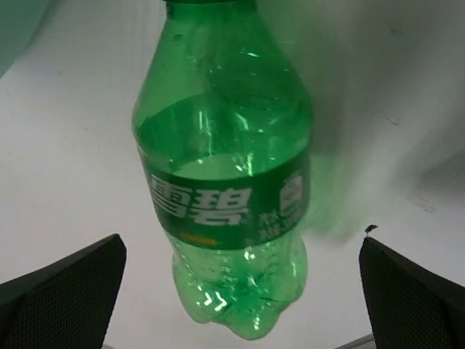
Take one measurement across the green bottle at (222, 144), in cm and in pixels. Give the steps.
Actual span ~ 5.4 cm
Edges: (138, 144), (307, 144)
Apparent span = 307 - 138 = 169 px
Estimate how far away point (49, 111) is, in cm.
22.2
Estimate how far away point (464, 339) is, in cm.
7.2
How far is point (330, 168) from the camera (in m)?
0.17
